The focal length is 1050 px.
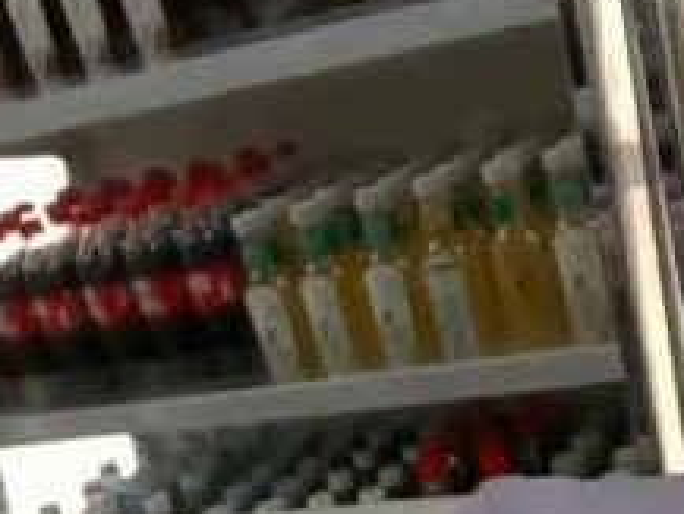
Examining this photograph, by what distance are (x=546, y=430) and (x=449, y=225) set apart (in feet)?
0.925

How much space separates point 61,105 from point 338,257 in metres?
0.352

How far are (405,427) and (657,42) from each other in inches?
25.89

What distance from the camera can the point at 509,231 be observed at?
1067 mm

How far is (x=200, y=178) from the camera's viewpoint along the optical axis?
4.564 ft

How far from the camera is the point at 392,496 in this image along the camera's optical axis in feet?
3.937

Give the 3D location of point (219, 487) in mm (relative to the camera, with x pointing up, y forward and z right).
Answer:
(-295, 1384, -151)

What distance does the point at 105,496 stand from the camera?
149.4cm

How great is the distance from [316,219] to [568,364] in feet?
1.051

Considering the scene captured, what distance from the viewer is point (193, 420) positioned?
4.123 feet

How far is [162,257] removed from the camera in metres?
1.257

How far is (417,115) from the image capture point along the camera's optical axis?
1.415m

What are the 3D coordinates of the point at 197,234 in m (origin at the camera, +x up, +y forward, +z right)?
(0.021, 1.228, -0.150)

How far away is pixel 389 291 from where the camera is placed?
3.701 ft

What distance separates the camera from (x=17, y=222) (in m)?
1.458

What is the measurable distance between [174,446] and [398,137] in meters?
0.525

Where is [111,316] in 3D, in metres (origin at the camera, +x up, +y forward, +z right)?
(-0.073, 1.299, -0.255)

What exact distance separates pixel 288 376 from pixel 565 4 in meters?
0.532
